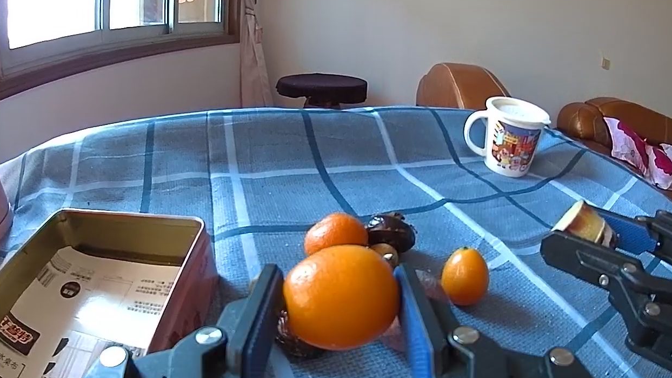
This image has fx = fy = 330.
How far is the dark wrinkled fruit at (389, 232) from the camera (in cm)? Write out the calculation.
Real size ≈ 3.8 cm
Edge pixels: (367, 232), (415, 232)
Apparent size = 415 - 367 = 48 px
Distance = focal length * real size / apparent size = 330 * 3.8 / 48 = 26.1 cm
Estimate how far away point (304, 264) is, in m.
0.11
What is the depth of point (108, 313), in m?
0.18
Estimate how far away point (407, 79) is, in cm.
237.3
